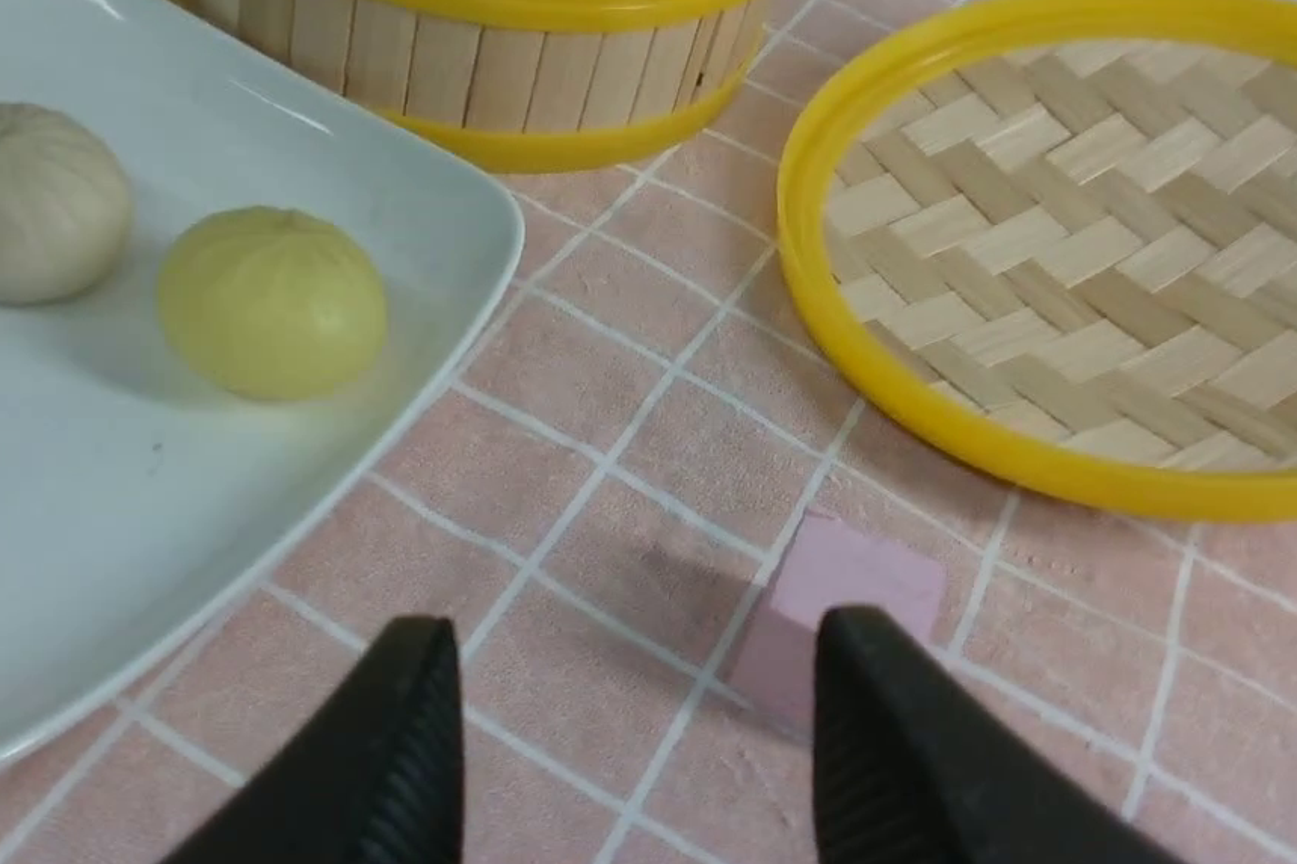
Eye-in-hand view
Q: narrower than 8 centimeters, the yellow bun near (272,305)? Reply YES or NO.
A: YES.
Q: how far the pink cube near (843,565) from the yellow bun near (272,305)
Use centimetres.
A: 14.2
